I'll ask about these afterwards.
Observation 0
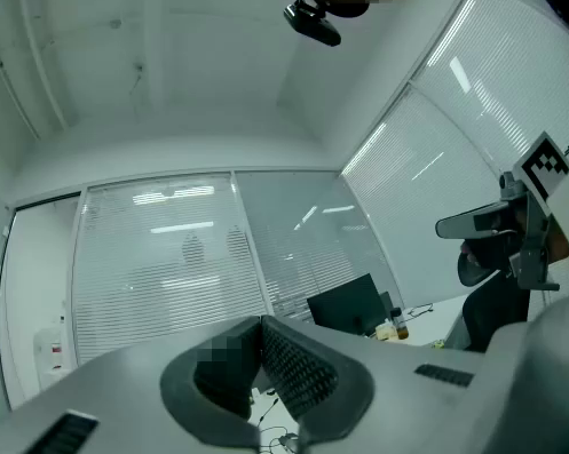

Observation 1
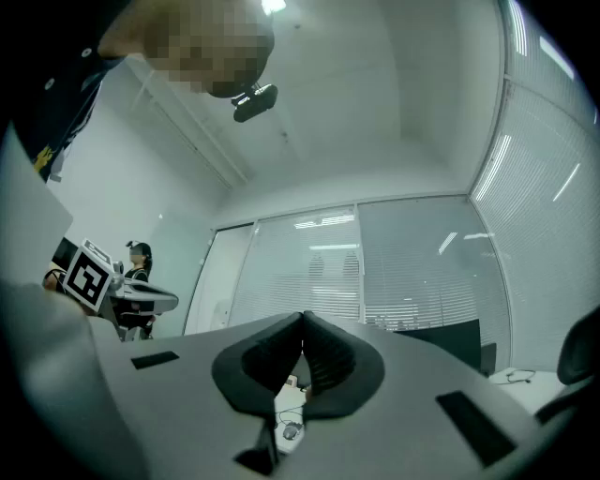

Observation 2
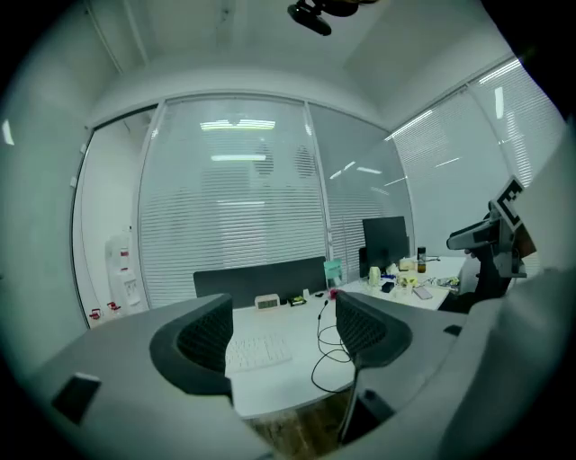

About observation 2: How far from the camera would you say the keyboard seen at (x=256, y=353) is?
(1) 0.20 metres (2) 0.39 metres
2
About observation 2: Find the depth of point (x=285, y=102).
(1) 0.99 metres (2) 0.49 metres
1
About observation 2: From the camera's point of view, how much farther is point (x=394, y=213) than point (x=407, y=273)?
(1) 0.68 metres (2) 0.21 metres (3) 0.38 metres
3
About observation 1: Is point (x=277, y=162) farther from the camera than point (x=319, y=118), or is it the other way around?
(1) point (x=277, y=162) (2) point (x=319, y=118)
1
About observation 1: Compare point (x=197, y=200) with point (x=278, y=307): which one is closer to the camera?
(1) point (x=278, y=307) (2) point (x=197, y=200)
1
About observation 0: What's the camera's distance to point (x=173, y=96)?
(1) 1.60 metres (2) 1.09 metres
1
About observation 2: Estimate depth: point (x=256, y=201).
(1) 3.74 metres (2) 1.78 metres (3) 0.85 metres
3
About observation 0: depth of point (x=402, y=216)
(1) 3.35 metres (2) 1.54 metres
2
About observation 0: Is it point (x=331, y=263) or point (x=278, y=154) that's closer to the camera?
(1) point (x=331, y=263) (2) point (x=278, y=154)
1
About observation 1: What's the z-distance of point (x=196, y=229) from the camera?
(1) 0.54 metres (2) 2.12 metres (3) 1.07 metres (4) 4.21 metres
2
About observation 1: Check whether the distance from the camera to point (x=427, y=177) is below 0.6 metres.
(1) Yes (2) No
2
